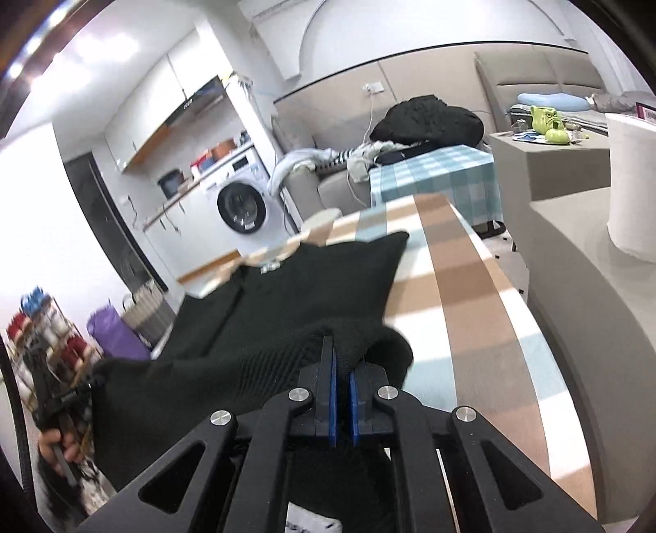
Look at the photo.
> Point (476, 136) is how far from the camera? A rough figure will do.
Around 135 centimeters.
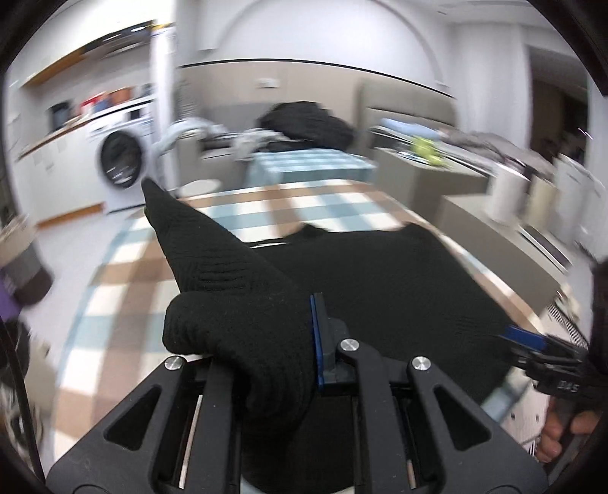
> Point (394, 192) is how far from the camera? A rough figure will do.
Around 114 centimeters.
